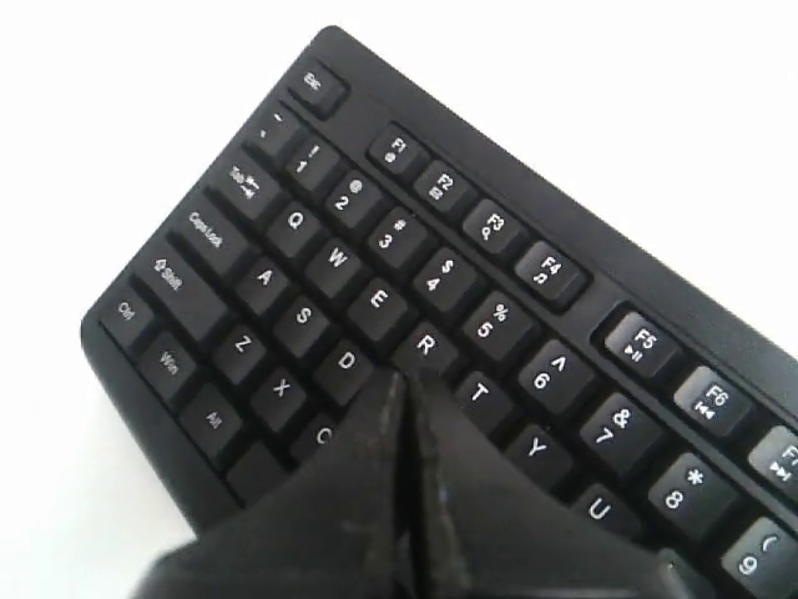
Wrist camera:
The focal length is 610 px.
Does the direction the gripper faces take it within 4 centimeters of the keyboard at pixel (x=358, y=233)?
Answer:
yep
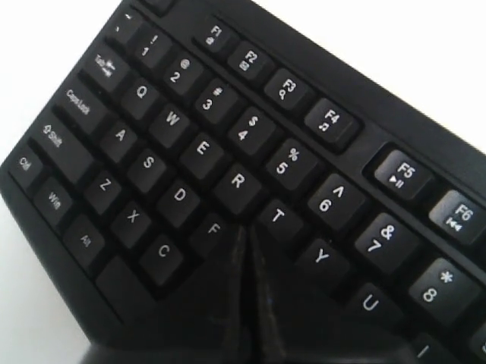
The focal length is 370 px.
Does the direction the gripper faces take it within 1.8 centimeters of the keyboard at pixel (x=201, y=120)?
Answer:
nope
